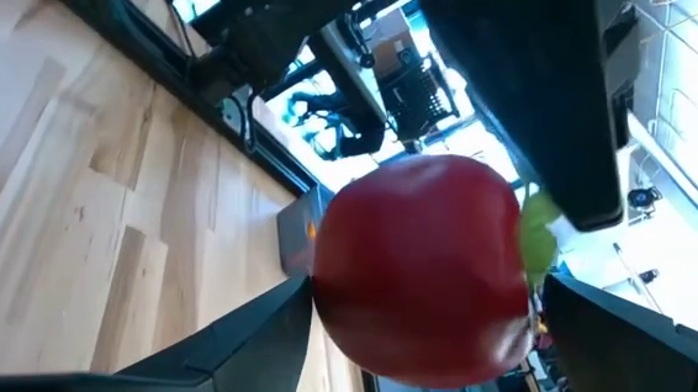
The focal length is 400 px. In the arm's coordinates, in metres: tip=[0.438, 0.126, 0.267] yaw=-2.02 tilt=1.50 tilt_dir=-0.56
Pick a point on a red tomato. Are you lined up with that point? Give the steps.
Red tomato: pixel (421, 284)
Going straight down, the gripper lands at: (435, 292)
Offset right in the picture ≈ -0.012 m
Offset up in the picture ≈ -0.011 m
Picture right, in the arm's axes = (cos(yaw), sin(yaw)) = (cos(-2.02), sin(-2.02)) = (-0.434, -0.901)
Picture up, in the arm's axes = (-sin(yaw), cos(yaw)) = (0.901, -0.434)
Move = offset right × picture right + offset up × picture up = -0.012 × (-0.434, -0.901) + (-0.011) × (0.901, -0.434) = (-0.005, 0.016) m
Goal = tip + move = (0.438, 0.126) + (-0.005, 0.016) = (0.433, 0.142) m
Length of the move = √((-0.005)² + 0.016²) = 0.017 m
Lined up (within 0.02 m)? 0.017 < 0.02, so yes
